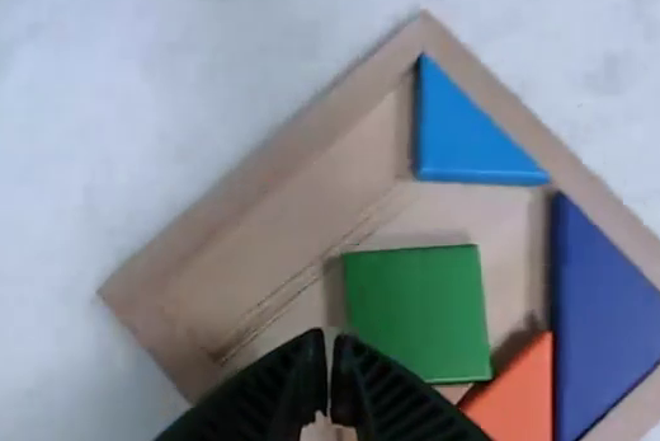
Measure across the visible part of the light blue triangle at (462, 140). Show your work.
Physical size ≈ 2.7 cm
Edge pixels: (423, 181), (488, 115)
Size in the image = √((488 - 423)² + (181 - 115)²) = 93 px
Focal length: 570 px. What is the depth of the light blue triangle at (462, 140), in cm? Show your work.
Depth = focal length × physical size / size in the image = 570 × 2.7 / 93 = 16.5 cm
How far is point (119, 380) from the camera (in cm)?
16.4
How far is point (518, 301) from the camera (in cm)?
16.5
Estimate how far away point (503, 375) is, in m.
0.16
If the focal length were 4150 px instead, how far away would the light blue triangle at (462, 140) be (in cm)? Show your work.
Depth = focal length × physical size / size in the image = 4150 × 2.7 / 93 = 120.5 cm
